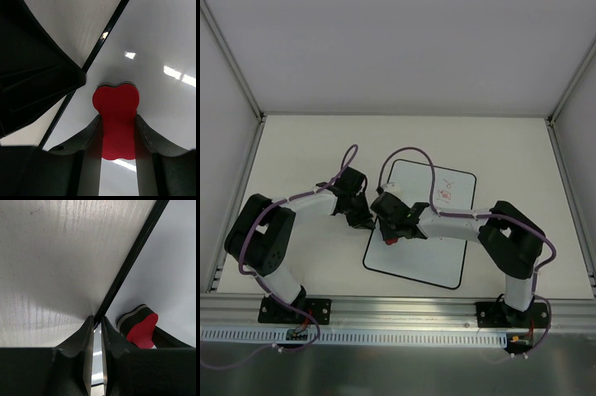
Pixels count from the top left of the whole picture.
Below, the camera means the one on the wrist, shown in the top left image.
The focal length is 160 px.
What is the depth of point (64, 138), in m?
0.171
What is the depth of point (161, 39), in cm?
12.9
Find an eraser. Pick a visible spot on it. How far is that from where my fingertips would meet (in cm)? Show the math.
Where the fingertips would meet: pixel (118, 119), depth: about 14.9 cm
Eraser: pixel (115, 110), depth: about 13.6 cm
Ahead = object depth - fingertip depth = 13.6 - 14.9 = -1.3 cm
Right of the fingertips: about -0.2 cm
Down from the fingertips: about -0.9 cm
Distance = sqrt(ahead^2 + right^2 + down^2) = sqrt((-1.3)^2 + (-0.2)^2 + (-0.9)^2) = 1.6 cm
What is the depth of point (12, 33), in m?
0.082
